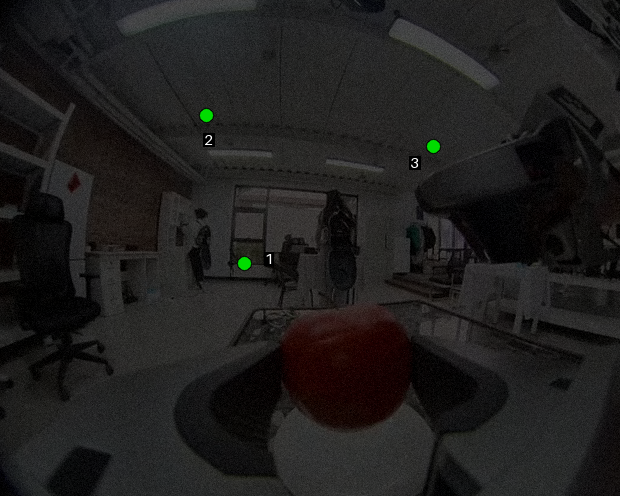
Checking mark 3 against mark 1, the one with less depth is mark 3.
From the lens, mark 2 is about 2.19 m away.
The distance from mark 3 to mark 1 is 4.57 m.
